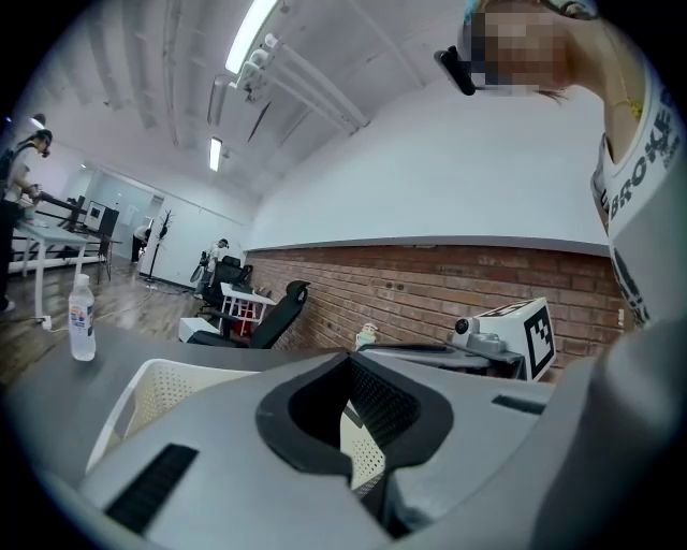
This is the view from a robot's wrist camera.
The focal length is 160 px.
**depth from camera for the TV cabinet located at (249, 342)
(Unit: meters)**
This image doesn't seem to have a TV cabinet in it.

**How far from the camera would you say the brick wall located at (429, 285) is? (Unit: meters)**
Approximately 0.743 meters.

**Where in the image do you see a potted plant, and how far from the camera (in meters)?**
I can't spot any potted plant.

